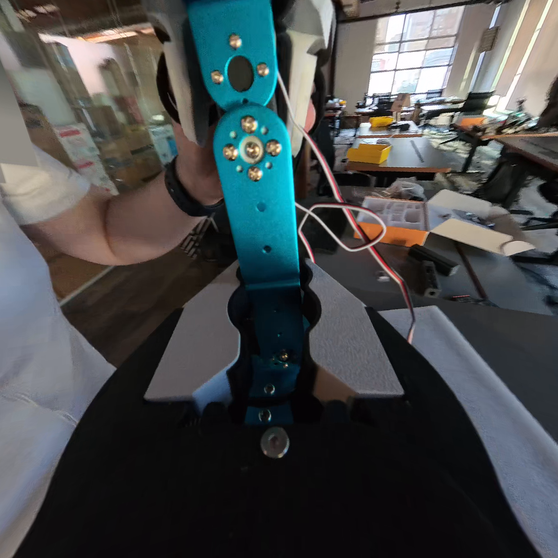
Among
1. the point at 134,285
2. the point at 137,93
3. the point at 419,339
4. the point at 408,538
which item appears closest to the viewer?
the point at 408,538

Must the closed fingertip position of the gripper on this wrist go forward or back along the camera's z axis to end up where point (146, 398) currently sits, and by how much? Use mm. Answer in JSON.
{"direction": "back", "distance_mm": 91}

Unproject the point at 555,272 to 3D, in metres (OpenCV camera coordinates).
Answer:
(2.206, -0.050, 1.867)

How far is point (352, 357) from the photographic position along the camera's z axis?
7.3 cm

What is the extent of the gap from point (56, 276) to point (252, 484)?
102.91 inches

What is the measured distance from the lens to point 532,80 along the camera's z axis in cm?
467.8

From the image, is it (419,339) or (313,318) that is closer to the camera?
(313,318)

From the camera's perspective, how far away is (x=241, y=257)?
0.10m

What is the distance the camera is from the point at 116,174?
2.30 meters

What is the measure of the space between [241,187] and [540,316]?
0.38 m

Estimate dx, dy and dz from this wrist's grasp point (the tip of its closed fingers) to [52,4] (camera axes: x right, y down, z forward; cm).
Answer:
(-304.0, -368.1, 299.4)

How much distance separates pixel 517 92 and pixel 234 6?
8037 millimetres

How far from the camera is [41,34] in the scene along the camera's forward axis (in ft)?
5.46

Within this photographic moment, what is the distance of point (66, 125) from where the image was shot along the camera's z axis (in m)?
1.86

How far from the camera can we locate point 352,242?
1.09 metres

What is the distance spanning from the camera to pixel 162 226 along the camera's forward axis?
0.947ft

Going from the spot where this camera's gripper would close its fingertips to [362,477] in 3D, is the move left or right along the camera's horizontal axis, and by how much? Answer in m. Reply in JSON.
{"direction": "right", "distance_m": 0.018}

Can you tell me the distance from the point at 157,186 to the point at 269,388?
24.9 cm

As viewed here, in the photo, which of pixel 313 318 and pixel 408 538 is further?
pixel 313 318

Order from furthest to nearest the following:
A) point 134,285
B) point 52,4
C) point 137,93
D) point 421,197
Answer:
1. point 52,4
2. point 137,93
3. point 134,285
4. point 421,197

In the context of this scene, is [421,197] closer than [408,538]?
No

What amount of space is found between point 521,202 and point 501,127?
3.037 feet

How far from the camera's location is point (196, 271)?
2191mm

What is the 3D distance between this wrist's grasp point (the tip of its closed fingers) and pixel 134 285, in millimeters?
2324

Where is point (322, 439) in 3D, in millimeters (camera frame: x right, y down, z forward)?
(9, 35, 50)

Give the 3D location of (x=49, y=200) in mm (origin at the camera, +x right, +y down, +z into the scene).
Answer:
(-268, -91, 273)

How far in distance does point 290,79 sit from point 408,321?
266 mm
